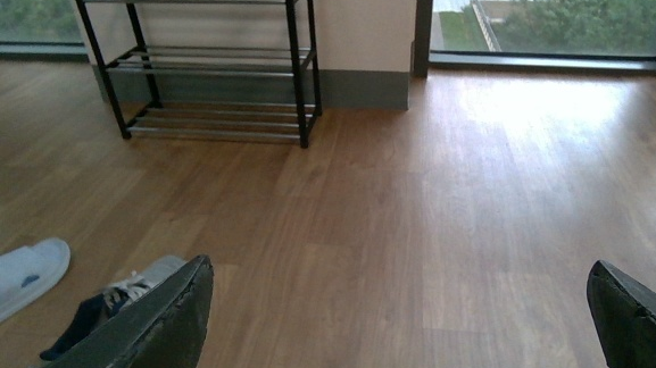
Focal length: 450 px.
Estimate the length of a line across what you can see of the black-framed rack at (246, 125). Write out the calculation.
True size ~ 58.0 cm
Opposite edges: (81, 19), (314, 19)
Size in the image = 314 - 81 = 233 px
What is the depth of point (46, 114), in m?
1.350
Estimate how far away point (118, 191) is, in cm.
100.7
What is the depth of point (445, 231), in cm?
87.8
